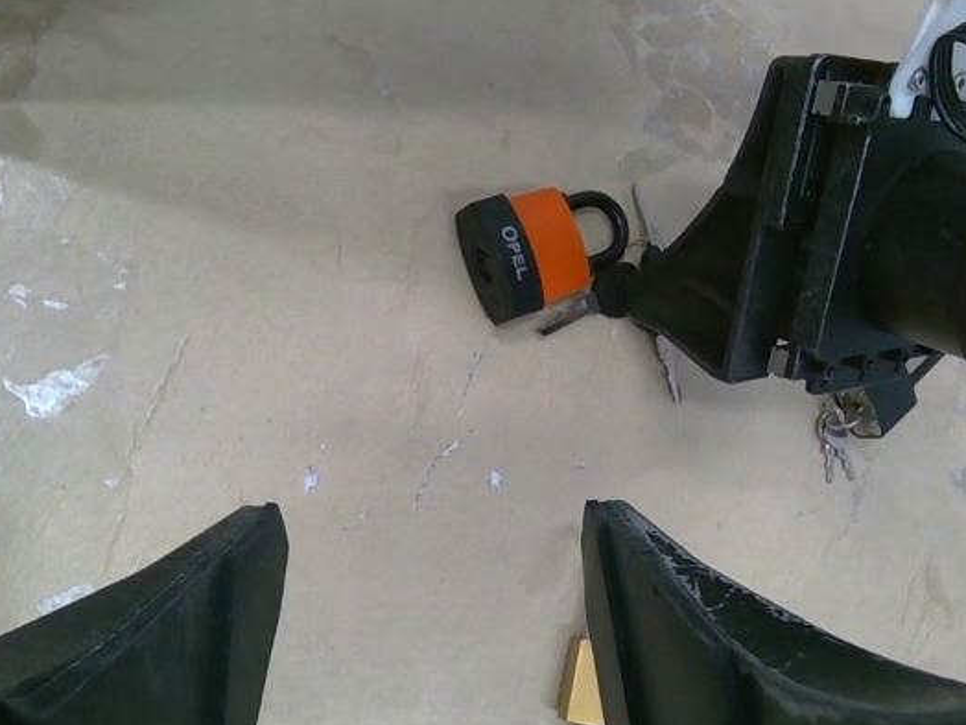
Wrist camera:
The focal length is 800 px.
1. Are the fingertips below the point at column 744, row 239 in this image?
yes
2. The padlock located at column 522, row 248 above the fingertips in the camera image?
yes
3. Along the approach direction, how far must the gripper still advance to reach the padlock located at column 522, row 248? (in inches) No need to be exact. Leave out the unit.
6
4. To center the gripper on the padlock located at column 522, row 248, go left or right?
right
